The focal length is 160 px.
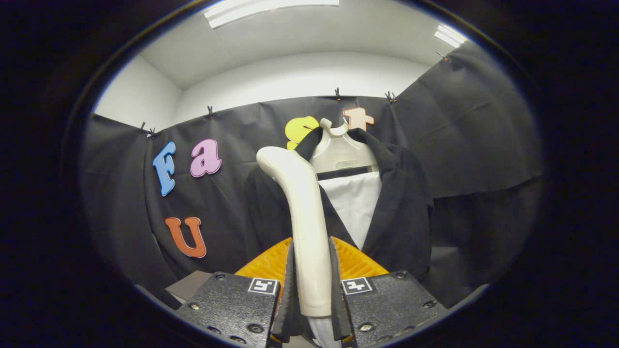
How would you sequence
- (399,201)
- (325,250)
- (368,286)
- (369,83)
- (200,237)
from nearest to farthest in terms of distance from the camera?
(368,286), (325,250), (399,201), (200,237), (369,83)

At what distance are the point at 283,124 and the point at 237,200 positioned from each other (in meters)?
0.484

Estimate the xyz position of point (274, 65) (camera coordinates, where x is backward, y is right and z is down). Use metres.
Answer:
(-0.844, -0.292, -0.947)

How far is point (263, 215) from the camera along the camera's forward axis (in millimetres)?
243

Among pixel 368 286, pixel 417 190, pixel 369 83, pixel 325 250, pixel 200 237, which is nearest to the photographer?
pixel 368 286

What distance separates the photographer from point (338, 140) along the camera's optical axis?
0.306 m

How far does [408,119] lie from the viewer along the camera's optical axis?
0.751 meters

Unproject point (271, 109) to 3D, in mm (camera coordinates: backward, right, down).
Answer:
(-753, -233, -413)

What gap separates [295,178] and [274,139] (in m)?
0.647

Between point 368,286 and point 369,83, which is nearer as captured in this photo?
point 368,286

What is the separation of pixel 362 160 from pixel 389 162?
54 millimetres

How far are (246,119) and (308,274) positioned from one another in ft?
2.720

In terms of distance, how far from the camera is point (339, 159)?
0.292 meters

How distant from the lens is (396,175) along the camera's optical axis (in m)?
0.259

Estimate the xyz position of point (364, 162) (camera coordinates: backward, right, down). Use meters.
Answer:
(-0.292, 0.099, -0.030)

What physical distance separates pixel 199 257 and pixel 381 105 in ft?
5.153

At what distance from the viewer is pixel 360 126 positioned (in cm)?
83.7

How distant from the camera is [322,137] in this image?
1.029 ft

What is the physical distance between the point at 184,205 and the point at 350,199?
82.4 centimetres

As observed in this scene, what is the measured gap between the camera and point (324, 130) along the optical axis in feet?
1.039

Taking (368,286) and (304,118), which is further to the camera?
(304,118)

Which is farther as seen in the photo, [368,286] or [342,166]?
[342,166]

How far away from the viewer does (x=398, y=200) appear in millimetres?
243
